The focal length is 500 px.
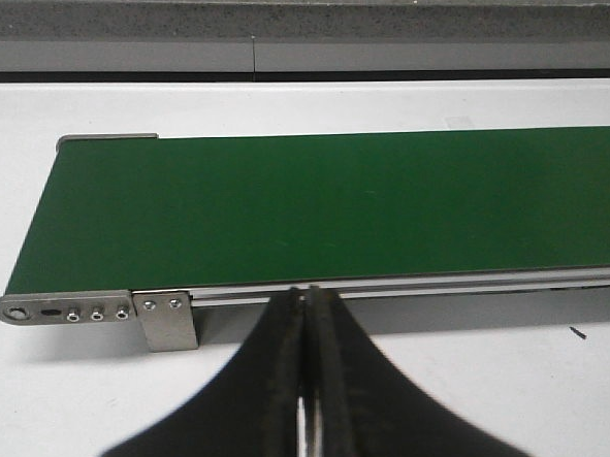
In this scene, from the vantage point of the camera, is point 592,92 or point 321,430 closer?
point 321,430

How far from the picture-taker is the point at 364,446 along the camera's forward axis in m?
0.063

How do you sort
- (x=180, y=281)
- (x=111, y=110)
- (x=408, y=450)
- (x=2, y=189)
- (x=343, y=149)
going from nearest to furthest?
(x=408, y=450) → (x=180, y=281) → (x=343, y=149) → (x=2, y=189) → (x=111, y=110)

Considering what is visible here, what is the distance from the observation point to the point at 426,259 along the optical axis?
337mm

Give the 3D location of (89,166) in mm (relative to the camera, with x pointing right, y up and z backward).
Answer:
(-164, 47, -386)

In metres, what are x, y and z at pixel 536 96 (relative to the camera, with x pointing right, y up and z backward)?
(0.272, 0.156, -0.596)

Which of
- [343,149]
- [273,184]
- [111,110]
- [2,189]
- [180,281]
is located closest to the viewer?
[180,281]

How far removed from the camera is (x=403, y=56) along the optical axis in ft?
1.938

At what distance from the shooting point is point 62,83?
57.7 cm

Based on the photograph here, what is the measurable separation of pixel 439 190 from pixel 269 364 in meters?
0.322

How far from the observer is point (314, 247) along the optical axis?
34.1 cm

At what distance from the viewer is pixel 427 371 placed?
1.181ft

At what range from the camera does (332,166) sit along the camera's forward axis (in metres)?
0.397

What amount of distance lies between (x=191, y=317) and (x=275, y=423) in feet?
0.905

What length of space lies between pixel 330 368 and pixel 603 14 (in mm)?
627

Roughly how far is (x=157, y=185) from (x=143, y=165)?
2.6 centimetres

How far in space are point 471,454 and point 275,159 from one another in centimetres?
35.1

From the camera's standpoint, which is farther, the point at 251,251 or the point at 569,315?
the point at 569,315

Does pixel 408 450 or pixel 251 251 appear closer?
pixel 408 450

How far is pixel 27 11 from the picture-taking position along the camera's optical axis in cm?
50.7

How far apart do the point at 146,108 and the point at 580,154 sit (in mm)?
426

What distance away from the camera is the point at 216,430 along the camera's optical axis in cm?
6.5

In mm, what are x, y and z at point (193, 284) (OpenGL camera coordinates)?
(-69, -35, -317)
